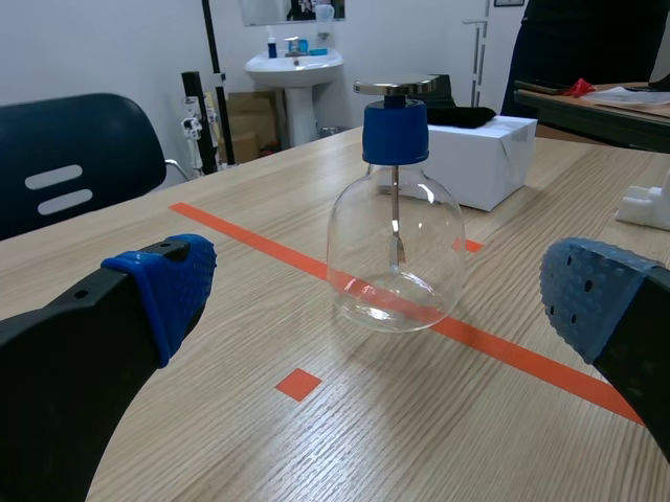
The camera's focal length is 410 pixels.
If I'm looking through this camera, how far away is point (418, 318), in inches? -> Around 10.2 inches.
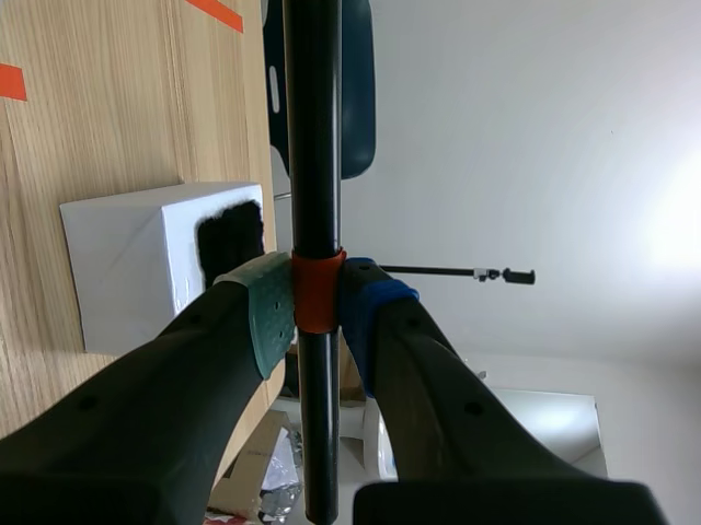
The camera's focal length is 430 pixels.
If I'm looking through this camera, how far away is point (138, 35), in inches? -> Around 13.9 inches.
